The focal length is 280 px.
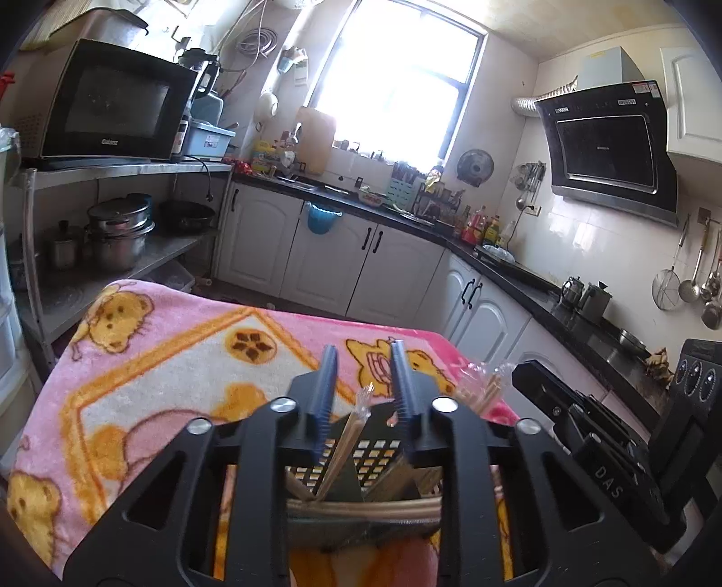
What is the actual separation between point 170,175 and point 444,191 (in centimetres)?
178.5

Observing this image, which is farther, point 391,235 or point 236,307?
point 391,235

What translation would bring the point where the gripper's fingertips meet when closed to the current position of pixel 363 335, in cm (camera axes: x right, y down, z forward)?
(0.8, 6.6, 45.9)

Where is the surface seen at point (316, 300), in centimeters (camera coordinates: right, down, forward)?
(-25.4, 6.9, 160.7)

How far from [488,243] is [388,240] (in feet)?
2.544

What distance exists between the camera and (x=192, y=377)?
31.7 cm

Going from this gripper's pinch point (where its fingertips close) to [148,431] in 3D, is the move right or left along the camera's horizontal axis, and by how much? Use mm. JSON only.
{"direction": "left", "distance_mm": 237}

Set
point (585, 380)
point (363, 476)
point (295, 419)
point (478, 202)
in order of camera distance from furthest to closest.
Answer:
point (478, 202) > point (585, 380) > point (363, 476) > point (295, 419)

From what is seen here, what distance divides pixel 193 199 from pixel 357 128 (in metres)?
1.247

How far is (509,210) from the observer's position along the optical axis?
1.803 metres

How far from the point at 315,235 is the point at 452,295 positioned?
2.517ft

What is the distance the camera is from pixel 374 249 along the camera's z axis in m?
1.495

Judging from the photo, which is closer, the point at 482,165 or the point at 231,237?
the point at 231,237

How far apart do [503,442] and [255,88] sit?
1.910m

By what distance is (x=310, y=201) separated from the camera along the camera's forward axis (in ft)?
4.480

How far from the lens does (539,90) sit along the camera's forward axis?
153.6 cm

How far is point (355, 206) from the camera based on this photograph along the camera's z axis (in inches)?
55.27

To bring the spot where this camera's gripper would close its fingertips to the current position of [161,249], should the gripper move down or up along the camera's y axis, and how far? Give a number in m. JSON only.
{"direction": "up", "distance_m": 0.189}

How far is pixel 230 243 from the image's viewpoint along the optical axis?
143.0 centimetres

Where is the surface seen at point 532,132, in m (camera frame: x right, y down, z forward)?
(1.357, -1.227, 1.633)

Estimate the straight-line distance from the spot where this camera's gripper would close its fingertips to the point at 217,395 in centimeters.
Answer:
28.1

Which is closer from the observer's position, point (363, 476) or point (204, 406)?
point (363, 476)

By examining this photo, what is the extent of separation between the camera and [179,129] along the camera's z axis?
2.255ft

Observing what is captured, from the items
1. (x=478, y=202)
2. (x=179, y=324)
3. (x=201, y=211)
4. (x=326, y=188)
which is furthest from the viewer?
(x=478, y=202)

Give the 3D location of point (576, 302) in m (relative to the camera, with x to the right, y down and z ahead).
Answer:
(0.937, 0.062, 0.940)

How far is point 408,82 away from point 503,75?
0.860 m

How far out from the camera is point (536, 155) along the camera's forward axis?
158.1 centimetres
